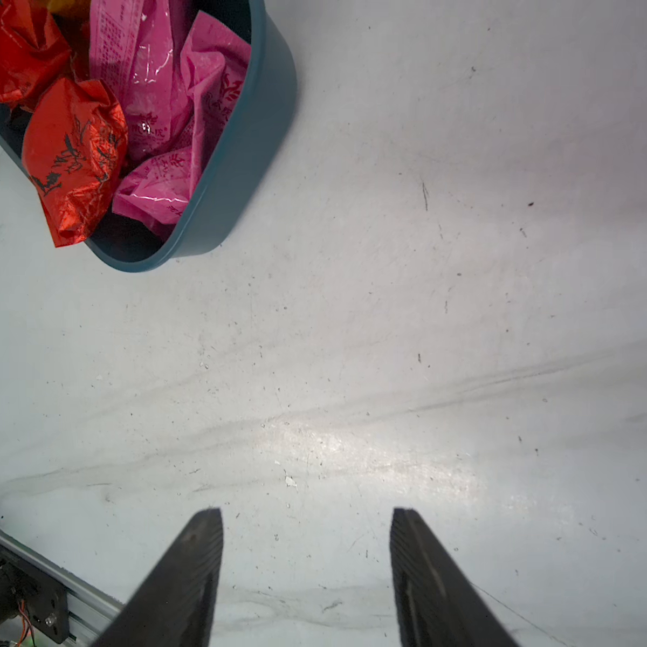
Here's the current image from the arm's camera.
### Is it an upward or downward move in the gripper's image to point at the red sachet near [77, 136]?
up

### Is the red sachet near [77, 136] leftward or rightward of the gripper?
left

